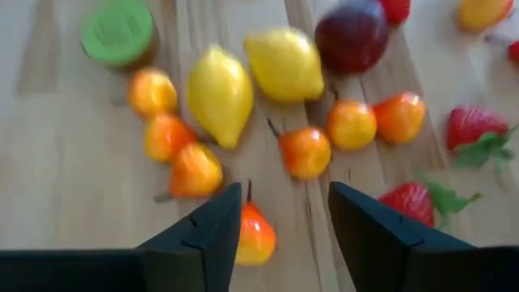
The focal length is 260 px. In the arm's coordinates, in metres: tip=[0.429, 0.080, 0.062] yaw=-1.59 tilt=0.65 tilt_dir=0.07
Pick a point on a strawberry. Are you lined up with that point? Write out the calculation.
Strawberry: pixel (480, 130)
Going straight down, the gripper lands at: (288, 203)
Offset right in the picture ≈ 0.117 m
Offset up in the picture ≈ 0.041 m
Picture right, in the arm's axes = (cos(yaw), sin(yaw)) = (cos(-1.59), sin(-1.59)) = (-0.019, -1.000)
Picture up, in the arm's axes = (-sin(yaw), cos(yaw)) = (1.000, -0.019)
Move = offset right × picture right + offset up × picture up = 0.117 × (-0.019, -1.000) + 0.041 × (1.000, -0.019) = (0.039, -0.118) m
Goal = tip + move = (0.429, 0.080) + (0.039, -0.118) = (0.468, -0.038) m
Distance to move = √(0.039² + (-0.118)²) = 0.124 m
Lined up (within 0.02 m)? 0.124 ≥ 0.02, so no
